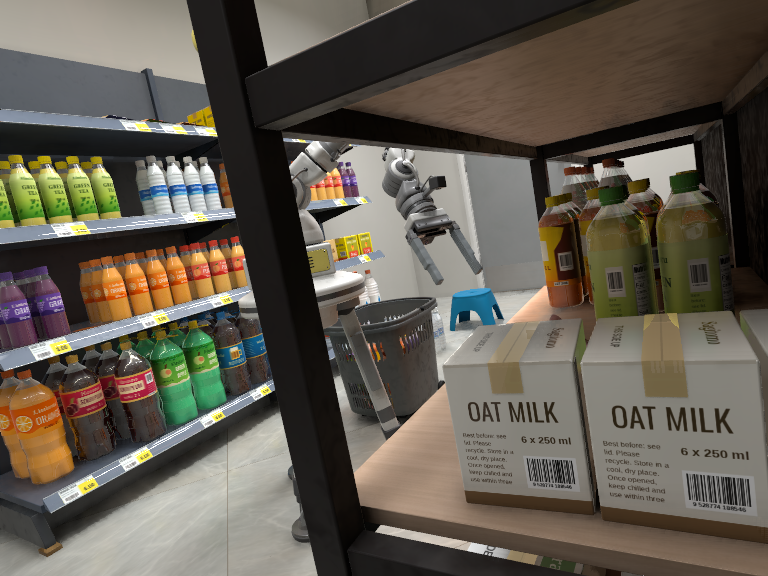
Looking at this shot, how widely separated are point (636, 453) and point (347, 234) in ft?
10.396

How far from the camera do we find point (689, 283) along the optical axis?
0.604m

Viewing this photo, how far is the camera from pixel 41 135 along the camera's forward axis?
1559mm

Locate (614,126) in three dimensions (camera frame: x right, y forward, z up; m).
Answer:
(0.594, 1.223, 0.416)

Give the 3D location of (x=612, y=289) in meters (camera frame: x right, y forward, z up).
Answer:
(0.316, 0.656, -0.002)

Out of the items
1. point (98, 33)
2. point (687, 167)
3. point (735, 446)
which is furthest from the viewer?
point (687, 167)

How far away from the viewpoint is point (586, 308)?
1059mm

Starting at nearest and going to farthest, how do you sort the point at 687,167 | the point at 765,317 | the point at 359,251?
the point at 765,317, the point at 359,251, the point at 687,167

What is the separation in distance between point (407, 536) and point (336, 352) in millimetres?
797

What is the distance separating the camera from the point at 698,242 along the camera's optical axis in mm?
591

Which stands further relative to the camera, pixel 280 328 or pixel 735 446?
pixel 280 328

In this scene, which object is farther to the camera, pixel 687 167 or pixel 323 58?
pixel 687 167

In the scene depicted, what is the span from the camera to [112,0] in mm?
2128

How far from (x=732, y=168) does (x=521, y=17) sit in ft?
3.808

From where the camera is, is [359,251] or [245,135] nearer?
[245,135]

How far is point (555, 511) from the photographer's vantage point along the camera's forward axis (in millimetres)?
404

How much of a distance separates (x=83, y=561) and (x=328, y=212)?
87.57 inches

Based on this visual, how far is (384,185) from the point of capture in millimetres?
982

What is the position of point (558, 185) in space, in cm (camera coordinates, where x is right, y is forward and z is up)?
(128.0, 348.1, 75.2)

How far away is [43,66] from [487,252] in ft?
9.907

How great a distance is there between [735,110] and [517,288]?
278.9 centimetres

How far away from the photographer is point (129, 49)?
7.134 ft

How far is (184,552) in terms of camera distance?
3.952 feet
